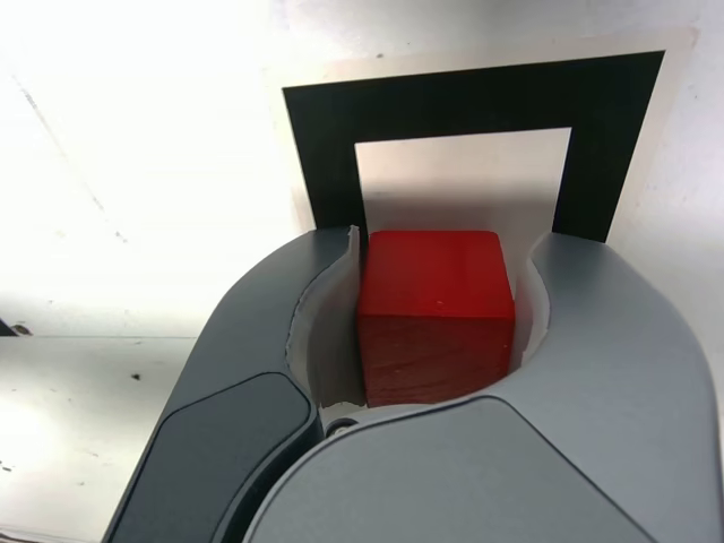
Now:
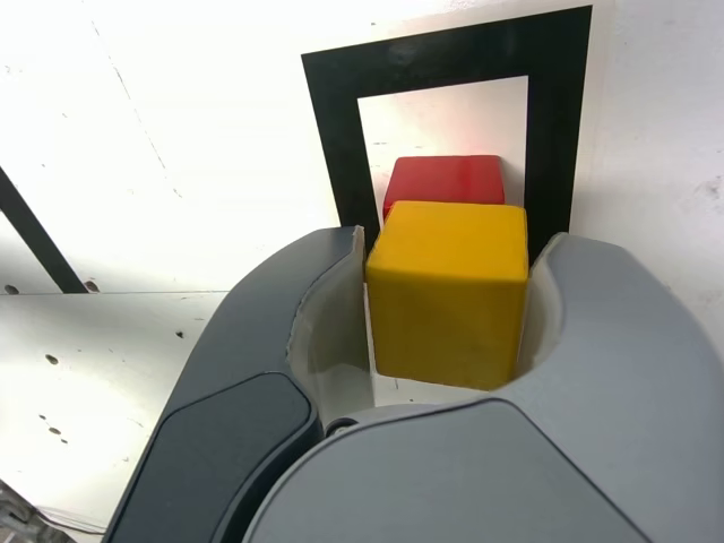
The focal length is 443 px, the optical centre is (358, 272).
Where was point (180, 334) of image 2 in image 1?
[136, 376]
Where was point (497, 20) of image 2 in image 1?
[541, 61]
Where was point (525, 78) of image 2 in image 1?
[567, 130]
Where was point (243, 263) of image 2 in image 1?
[209, 311]
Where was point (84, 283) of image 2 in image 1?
[11, 326]
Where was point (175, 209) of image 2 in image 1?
[122, 255]
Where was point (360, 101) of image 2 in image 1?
[358, 146]
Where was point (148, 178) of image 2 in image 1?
[83, 220]
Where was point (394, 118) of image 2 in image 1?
[399, 167]
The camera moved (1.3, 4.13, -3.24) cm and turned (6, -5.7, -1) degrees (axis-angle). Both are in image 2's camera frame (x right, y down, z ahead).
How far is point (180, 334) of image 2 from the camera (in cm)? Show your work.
Match in image 1: (136, 376)
Lens distortion: small
Corrected for the turn = (136, 376) rotated by (-6, 5.7, 1) degrees = (181, 417)
Parallax in y = 417 - 334 = 83 px
Pixels from centre = 417 - 272 = 145 px
Depth = (focal length * move down - pixels from centre * move ahead) / parallax = (443 * 4.13 - 145 * (-3.24)) / 83 = (1829.59 - (-469.8)) / 83 = 2299.39 / 83 = 27.7 cm
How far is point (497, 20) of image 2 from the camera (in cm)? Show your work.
Match in image 1: (541, 61)
Lens distortion: small
Corrected for the turn = (541, 61) rotated by (-6, 5.7, 1) degrees = (589, 111)
Parallax in x = 589 - 497 = 92 px
Pixels from centre = 589 - 358 = 231 px
Depth = (focal length * move right - pixels from centre * move ahead) / parallax = (443 * 1.3 - 231 * (-3.24)) / 92 = (575.9 - (-748.44)) / 92 = 1324.34 / 92 = 14.4 cm
